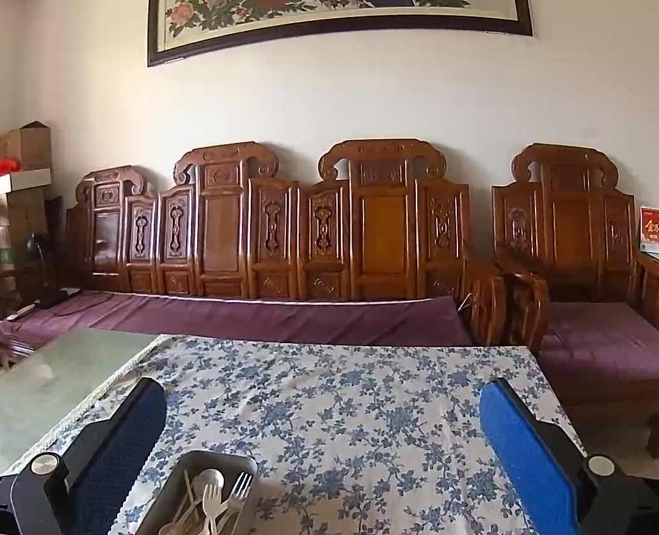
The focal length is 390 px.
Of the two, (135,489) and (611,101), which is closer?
(135,489)

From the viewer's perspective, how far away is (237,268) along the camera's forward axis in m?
1.676

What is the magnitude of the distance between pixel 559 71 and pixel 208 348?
173.4cm

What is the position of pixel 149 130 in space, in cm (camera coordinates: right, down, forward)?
(-90.6, -69.8, 172.9)

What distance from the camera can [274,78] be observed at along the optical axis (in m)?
1.568

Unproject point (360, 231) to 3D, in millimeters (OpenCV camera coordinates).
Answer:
(124, -145, 1571)

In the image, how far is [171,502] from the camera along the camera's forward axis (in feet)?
1.443

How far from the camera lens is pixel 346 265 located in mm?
1585

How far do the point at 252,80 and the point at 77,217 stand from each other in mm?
1245

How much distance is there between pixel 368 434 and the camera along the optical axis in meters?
0.627

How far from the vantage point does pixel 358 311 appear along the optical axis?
4.745ft

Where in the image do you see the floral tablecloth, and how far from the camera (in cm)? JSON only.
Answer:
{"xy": [376, 418], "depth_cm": 66.9}

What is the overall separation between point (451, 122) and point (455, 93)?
130mm

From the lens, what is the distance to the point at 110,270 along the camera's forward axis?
182.2 cm

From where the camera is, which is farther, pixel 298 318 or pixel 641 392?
pixel 298 318

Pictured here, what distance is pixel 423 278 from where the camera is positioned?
152.7 cm

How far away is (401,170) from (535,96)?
696 millimetres

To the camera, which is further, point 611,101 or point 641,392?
point 611,101

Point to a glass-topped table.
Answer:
(29, 399)
